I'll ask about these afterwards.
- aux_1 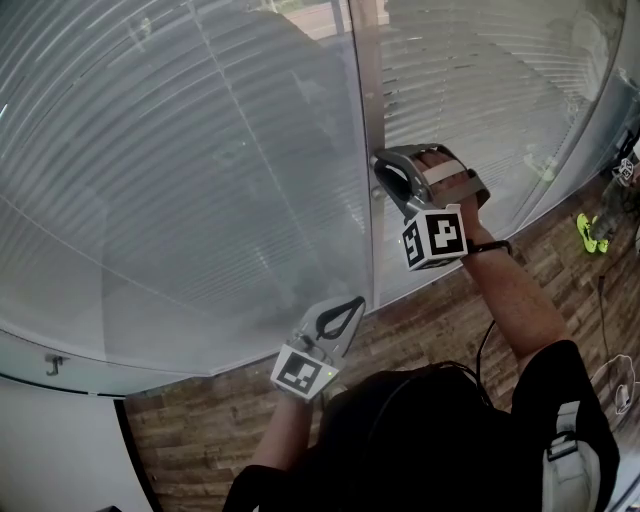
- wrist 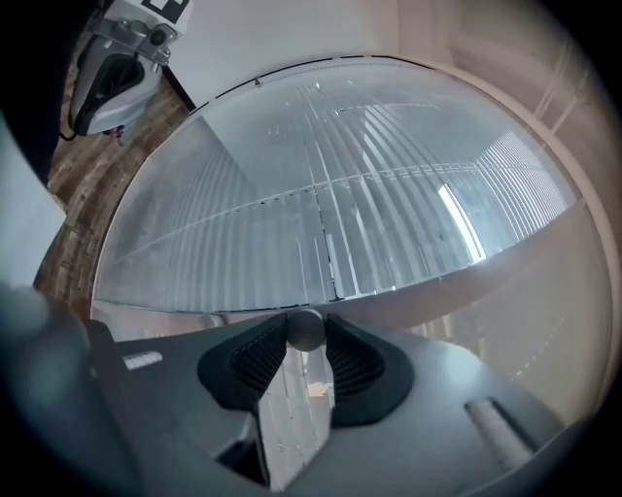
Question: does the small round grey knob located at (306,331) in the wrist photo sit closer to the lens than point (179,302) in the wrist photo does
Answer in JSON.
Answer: {"result": true}

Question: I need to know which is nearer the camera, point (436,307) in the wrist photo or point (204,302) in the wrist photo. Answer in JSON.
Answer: {"result": "point (436,307) in the wrist photo"}

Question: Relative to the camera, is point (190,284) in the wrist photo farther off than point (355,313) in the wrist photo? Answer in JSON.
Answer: {"result": true}

